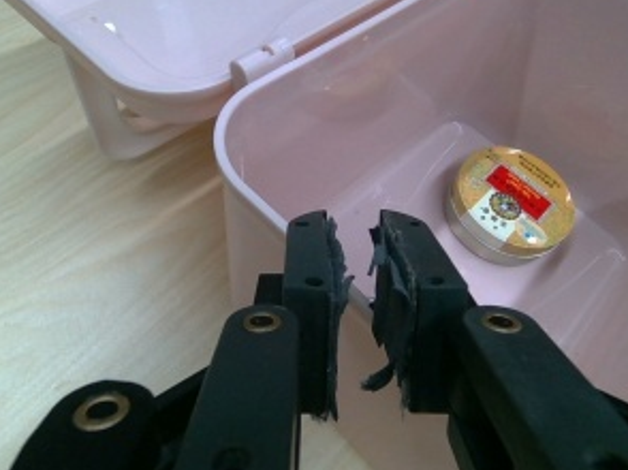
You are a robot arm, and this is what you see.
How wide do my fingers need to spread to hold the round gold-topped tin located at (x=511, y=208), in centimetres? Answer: 6.5 cm
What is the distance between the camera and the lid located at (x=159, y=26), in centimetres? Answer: 19.2 cm
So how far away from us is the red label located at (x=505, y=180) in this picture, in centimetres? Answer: 26.7 cm
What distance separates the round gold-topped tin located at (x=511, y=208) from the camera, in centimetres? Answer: 25.7 cm
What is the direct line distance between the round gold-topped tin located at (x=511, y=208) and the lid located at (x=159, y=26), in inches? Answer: 7.9 in
